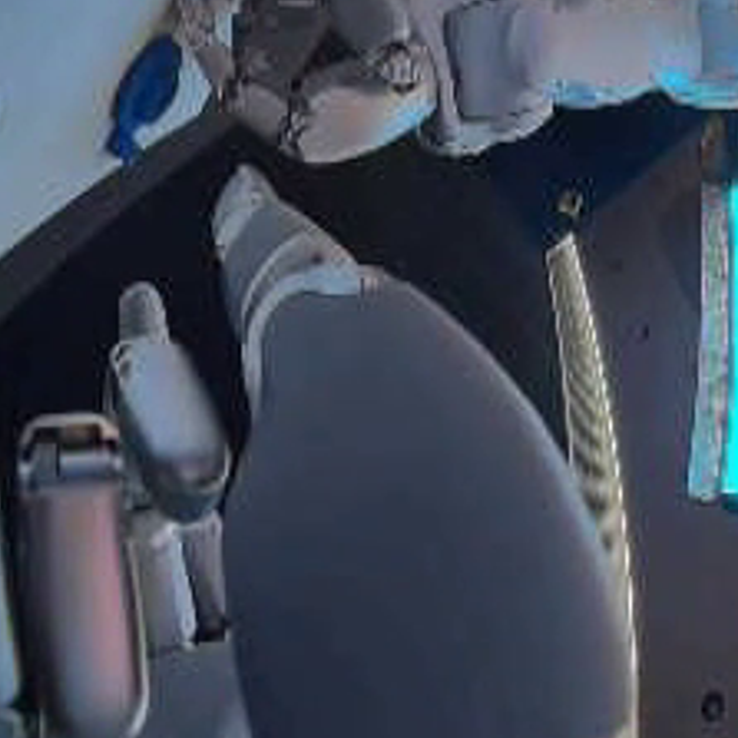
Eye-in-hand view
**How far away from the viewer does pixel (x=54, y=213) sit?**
27.2 centimetres from the camera.

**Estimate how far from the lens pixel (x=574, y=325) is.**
Roughly 272.3 centimetres.

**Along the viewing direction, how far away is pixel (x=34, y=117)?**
About 16.2 centimetres from the camera.

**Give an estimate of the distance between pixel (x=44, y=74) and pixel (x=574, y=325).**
Best guess: 295.5 centimetres.

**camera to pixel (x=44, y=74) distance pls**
I'd say 14.8 centimetres.

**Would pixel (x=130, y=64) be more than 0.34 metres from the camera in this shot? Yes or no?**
no

